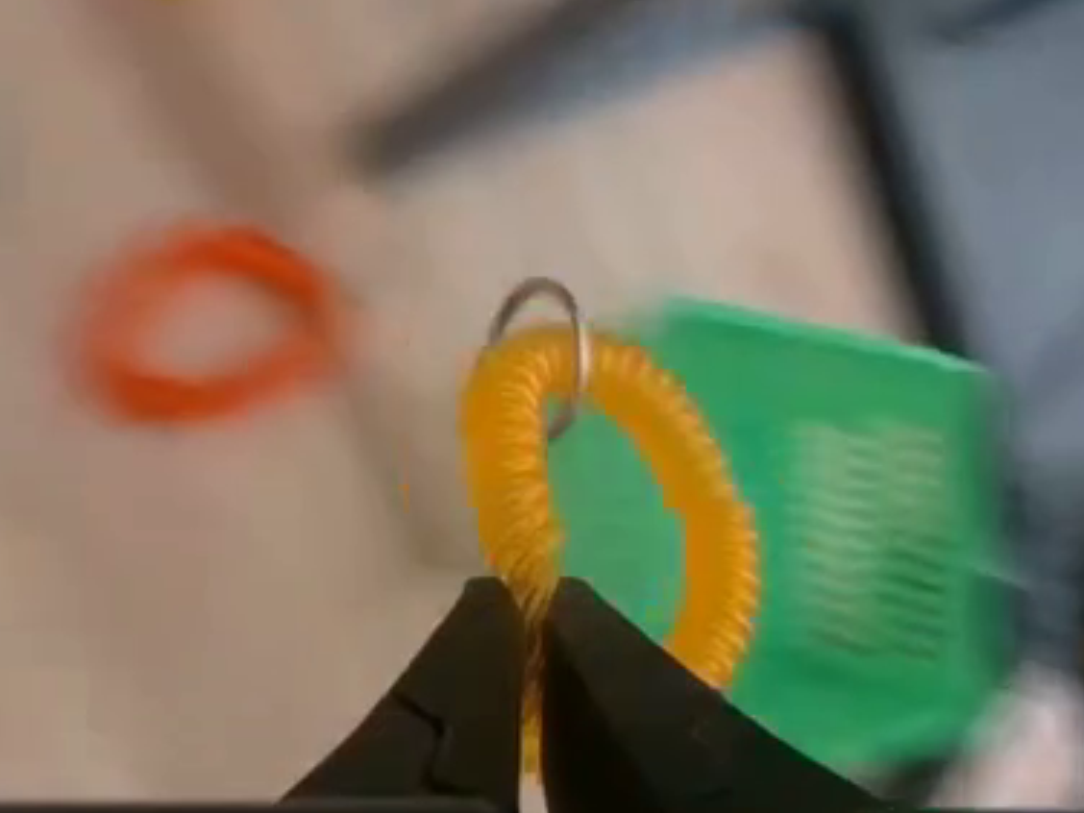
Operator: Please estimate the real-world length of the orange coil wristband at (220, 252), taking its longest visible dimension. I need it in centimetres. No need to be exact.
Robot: 6 cm.
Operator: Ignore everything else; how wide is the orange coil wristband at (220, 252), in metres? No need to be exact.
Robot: 0.04 m.
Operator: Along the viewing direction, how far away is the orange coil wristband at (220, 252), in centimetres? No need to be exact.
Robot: 21 cm.
